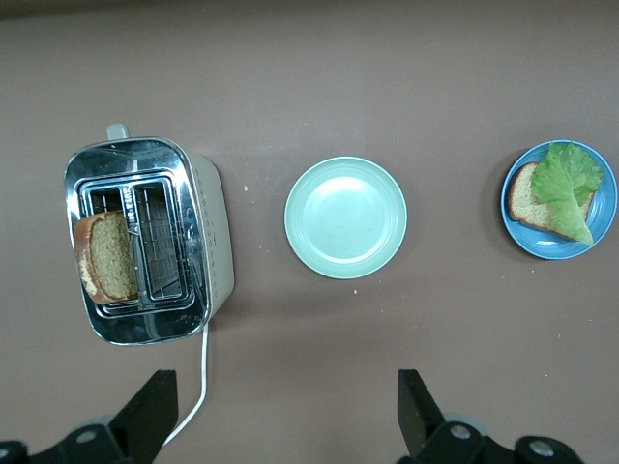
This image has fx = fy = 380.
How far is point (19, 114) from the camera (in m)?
0.600
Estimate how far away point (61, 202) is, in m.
0.614
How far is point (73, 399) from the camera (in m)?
0.641
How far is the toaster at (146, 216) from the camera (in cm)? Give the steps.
Physical span ≈ 24.1 cm
Edge pixels: (133, 138), (168, 339)
Span in the image = sqrt((168 - 133)^2 + (339 - 138)^2) = 204 px
Distance = focal length * physical span / span in the image = 380 * 24.1 / 204 = 44.9 cm
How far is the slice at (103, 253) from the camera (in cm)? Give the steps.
Physical span ≈ 10.0 cm
Edge pixels: (96, 214), (112, 302)
Span in the image = sqrt((112 - 96)^2 + (302 - 214)^2) = 89 px
Distance = focal length * physical span / span in the image = 380 * 10.0 / 89 = 42.7 cm
